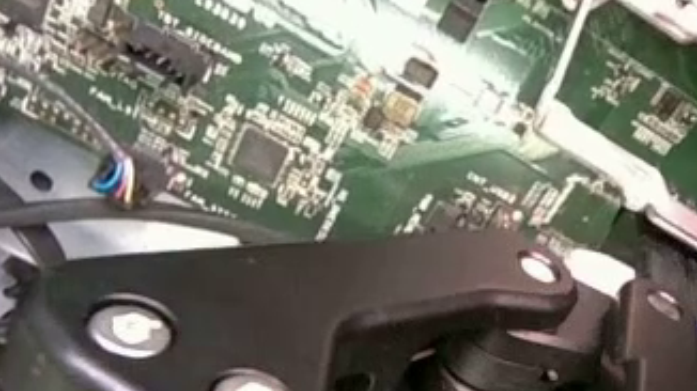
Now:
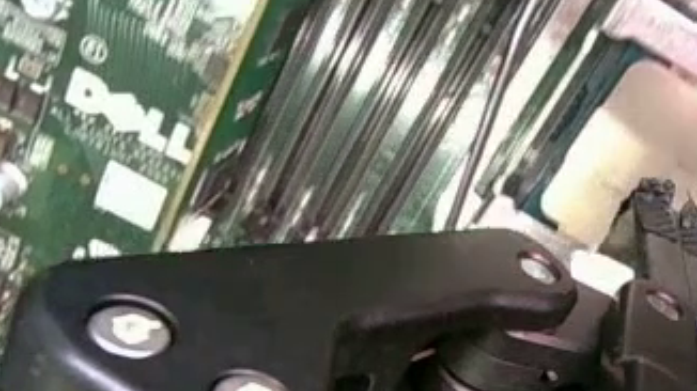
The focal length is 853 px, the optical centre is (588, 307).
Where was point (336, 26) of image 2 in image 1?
out of view
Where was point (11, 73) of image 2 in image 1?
out of view
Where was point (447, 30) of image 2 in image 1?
out of view
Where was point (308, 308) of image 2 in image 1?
on the gripper
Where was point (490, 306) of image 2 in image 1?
on the gripper
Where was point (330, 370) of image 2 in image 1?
on the gripper
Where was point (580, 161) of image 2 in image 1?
out of view
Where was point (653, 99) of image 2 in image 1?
out of view
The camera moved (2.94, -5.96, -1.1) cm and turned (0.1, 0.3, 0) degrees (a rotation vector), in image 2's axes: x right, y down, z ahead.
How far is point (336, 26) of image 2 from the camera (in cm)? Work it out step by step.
In image 1: out of view, so can't triangulate
Estimated depth ≈ 15.9 cm
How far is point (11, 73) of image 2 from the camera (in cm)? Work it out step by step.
In image 1: out of view, so can't triangulate
Estimated depth ≈ 16.9 cm
